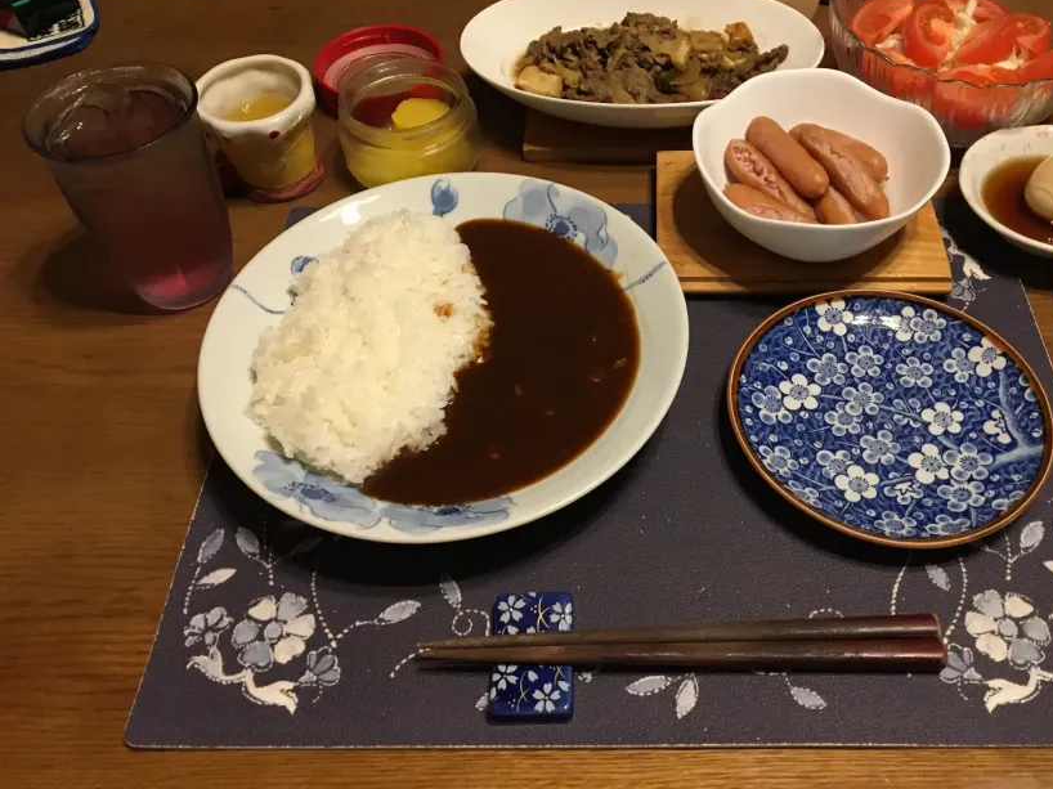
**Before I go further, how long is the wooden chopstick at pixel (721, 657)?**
It comes to about 22.2 centimetres.

